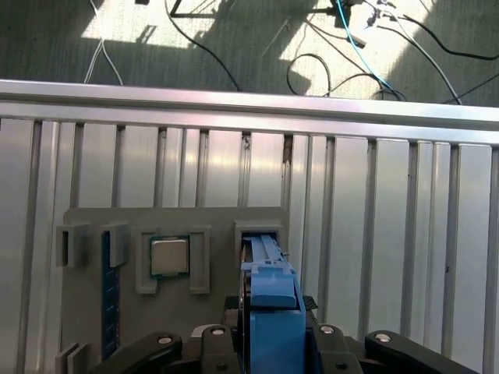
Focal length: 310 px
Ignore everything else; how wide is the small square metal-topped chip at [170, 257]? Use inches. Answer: 1.3 inches
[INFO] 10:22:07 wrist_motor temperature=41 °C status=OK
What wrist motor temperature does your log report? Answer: 41 °C
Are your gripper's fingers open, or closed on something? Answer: Closed on something
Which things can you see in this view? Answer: A ribbed metal table, a grey holder with a square metal-topped chip and a narrow blue strip, a blue part at the black gripper, and cables on the floor.
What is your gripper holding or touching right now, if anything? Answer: A blue plastic-looking part
